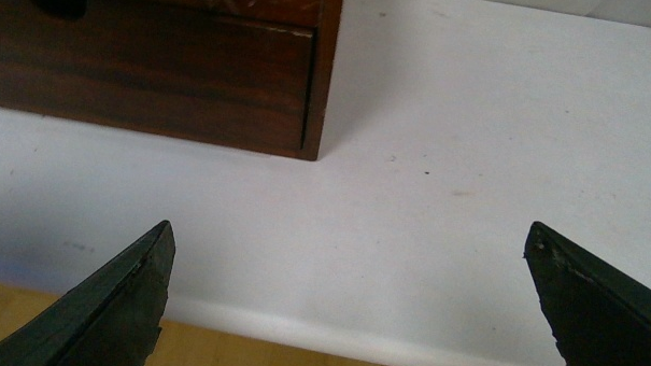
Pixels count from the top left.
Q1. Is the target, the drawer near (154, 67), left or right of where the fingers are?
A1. Left.

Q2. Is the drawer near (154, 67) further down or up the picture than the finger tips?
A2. In the picture, the drawer near (154, 67) appears further up.

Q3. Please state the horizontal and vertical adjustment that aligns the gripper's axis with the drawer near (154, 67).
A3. You'd move 11.2 centimeters to the left and 3.4 centimeters down.

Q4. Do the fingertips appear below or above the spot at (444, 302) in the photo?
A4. In the photo, the fingertips are above the spot at (444, 302).

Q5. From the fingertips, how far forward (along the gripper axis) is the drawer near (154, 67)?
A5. 19.7 centimeters from the fingertips.

